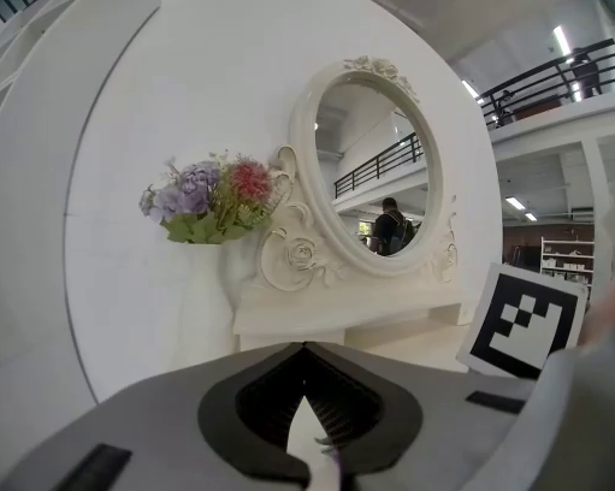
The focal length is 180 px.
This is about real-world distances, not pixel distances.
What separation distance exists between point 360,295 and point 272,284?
8.63 inches

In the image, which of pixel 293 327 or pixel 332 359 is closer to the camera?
pixel 332 359

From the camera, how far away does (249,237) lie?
1.206 feet

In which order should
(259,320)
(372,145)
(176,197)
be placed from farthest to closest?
(372,145), (259,320), (176,197)

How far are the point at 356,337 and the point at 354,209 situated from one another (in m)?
0.316

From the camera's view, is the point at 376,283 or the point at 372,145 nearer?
the point at 376,283

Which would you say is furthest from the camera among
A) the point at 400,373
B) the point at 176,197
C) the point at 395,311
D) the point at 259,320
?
the point at 395,311

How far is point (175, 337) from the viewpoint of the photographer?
330mm

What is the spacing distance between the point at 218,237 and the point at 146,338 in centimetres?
33.6

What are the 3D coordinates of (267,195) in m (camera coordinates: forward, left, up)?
(0.249, 0.056, 0.071)

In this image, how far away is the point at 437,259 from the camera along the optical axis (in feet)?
1.704

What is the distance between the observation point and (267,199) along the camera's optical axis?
0.249 m

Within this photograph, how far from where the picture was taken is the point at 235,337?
259 millimetres

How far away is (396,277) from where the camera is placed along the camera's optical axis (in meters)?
0.467

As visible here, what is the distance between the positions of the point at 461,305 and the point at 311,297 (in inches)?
17.03

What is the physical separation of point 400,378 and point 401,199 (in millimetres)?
568

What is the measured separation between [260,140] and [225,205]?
9.21 inches

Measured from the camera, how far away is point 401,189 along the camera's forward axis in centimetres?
53.2

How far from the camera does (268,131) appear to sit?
380 mm

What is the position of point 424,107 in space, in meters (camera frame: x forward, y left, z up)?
(0.509, -0.430, 0.507)

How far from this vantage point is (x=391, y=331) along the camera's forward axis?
16.23 inches

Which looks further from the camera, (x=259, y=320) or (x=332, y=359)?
(x=259, y=320)

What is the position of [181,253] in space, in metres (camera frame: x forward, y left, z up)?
(0.340, 0.270, -0.016)
